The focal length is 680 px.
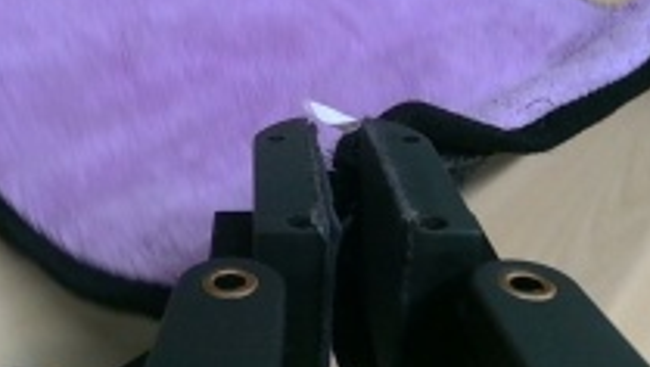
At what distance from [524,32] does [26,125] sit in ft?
0.899

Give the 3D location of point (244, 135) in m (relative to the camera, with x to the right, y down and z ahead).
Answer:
(-0.030, -0.018, 0.249)

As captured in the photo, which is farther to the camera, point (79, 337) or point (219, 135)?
point (219, 135)

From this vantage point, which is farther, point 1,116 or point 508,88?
point 508,88

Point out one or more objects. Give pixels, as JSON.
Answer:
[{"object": "small white tag", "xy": [325, 116]}]

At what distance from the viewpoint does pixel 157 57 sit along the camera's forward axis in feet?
0.840

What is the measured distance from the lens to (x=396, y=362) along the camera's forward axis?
80mm

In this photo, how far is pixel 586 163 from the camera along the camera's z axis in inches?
12.75

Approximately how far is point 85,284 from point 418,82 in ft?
0.592

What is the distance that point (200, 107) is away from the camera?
249mm

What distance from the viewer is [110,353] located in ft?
0.591

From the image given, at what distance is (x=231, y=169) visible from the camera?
0.773ft

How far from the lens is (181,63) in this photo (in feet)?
0.849

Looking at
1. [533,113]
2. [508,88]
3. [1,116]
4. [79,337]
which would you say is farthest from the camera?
[508,88]

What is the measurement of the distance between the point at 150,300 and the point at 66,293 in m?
0.023

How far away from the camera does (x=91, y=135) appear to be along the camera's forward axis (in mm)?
221

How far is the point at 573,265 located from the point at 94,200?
0.183 meters

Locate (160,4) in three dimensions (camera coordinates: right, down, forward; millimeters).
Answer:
(-70, -75, 275)
